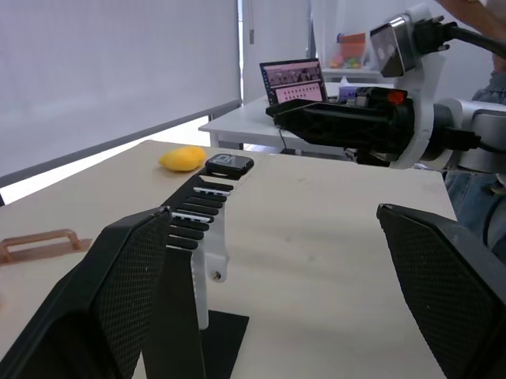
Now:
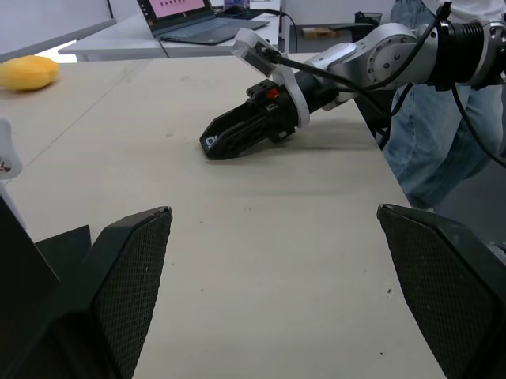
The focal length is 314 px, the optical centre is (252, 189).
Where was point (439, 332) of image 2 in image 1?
on the gripper
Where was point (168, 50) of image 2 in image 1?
[285, 139]
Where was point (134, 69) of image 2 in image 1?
[259, 160]
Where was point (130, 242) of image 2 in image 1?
on the gripper
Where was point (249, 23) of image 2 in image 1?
hidden
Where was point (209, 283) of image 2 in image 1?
out of view
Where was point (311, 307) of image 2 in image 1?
out of view
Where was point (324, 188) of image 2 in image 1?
hidden
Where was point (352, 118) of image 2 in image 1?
hidden
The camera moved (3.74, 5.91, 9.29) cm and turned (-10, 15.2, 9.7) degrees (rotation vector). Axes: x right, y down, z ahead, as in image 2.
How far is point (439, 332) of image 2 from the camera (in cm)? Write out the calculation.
In image 1: it moves with the camera, so can't triangulate
Estimated depth ≈ 7.3 cm
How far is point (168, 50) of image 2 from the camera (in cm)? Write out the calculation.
In image 1: (285, 139)
Lens distortion: small
Corrected for the turn = (285, 139) rotated by (10, -15.2, -9.7) degrees = (187, 82)
Shift in y = 82 − 50 = 32 px
Pixels from centre = 82 − 189 = -107 px
Depth = (focal length × move down − pixels from centre × move ahead) / shift = (314 × 5.91 − (-107) × 9.29) / 32 = (1855.74 − (-994.03)) / 32 = 2849.77 / 32 = 89.1 cm
